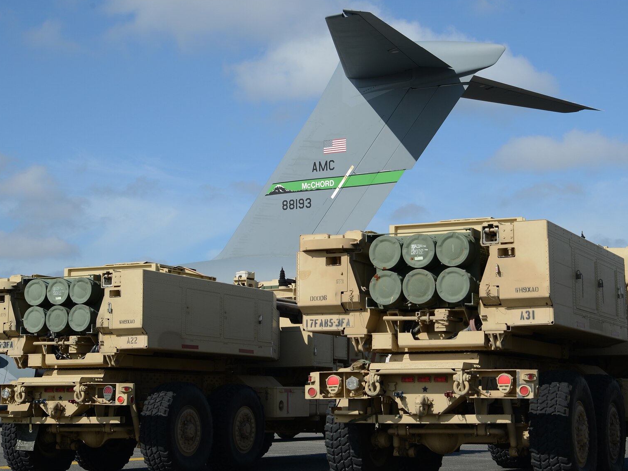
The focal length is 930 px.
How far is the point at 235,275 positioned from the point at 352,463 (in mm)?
8100

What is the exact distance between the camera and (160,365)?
13.2 m

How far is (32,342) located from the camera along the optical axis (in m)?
13.0

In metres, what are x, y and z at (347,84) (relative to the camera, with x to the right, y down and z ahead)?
(0.70, -3.17, 19.50)

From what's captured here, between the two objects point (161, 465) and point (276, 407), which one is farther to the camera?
point (276, 407)

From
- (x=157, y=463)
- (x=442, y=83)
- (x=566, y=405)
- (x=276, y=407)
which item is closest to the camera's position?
(x=566, y=405)

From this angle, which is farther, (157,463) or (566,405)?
(157,463)

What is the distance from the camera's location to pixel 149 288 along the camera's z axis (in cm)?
1210

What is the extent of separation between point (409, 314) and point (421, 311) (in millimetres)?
182

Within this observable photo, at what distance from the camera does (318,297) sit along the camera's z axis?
34.0 feet

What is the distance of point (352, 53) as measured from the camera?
17.7 m

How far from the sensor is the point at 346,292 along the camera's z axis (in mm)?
10239

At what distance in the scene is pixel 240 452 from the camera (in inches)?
530

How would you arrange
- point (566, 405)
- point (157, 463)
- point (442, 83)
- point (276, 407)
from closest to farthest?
point (566, 405)
point (157, 463)
point (276, 407)
point (442, 83)

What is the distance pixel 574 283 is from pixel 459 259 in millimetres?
1335

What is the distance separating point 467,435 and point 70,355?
5861 mm

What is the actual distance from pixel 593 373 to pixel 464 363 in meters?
2.77

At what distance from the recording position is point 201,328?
13.2m

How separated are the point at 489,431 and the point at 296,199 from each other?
37.4 ft

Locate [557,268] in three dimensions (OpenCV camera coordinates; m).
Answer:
(2.49, 0.34, 9.42)

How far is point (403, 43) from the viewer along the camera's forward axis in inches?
660

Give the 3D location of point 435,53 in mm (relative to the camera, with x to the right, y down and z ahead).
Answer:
(2351, -3526, 17952)

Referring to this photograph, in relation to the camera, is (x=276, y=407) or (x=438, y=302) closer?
(x=438, y=302)
